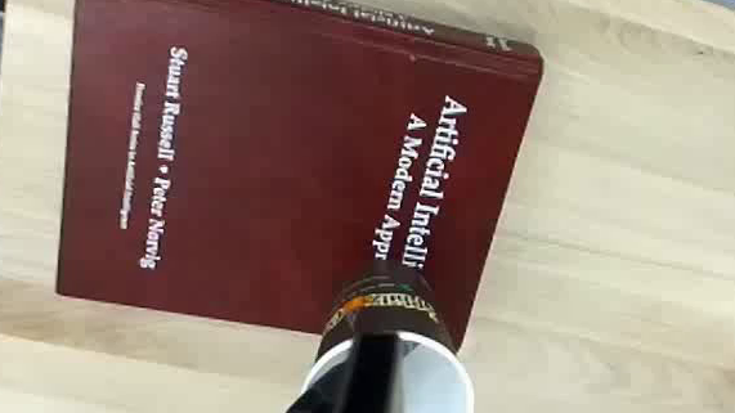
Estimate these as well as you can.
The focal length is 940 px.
1. Estimate how far from the lens the spot at (303, 256) is. A rough figure will do.
Around 56 centimeters.
2. Find the distance between the spot at (204, 57) and the camera. A rough figure will do.
Looks like 51 centimeters.
3. please estimate depth for the spot at (510, 211)
A rough figure will do.
Estimated at 59 centimeters.
